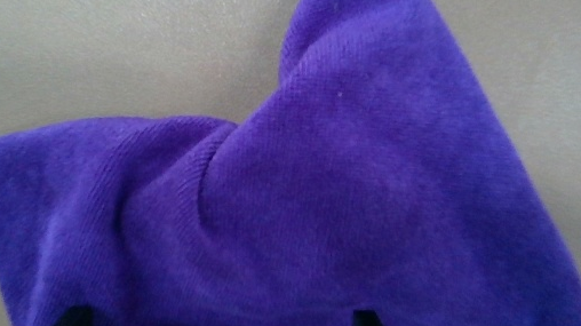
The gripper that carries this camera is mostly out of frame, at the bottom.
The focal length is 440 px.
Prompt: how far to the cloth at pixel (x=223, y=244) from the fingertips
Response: approx. 4.4 cm

